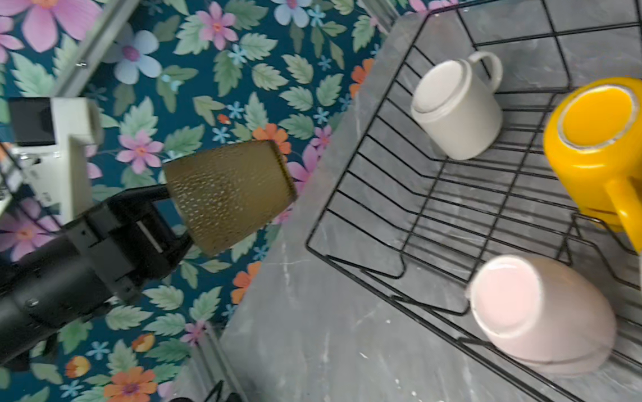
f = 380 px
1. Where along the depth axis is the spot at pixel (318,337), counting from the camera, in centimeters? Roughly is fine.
55 centimeters
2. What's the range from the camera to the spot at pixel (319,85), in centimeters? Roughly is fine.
82 centimeters
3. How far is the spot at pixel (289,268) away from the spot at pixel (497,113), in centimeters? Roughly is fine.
43 centimeters
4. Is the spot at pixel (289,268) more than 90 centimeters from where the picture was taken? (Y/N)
N
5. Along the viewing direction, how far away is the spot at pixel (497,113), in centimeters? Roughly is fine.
43 centimeters
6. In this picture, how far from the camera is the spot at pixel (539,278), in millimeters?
224 millimeters
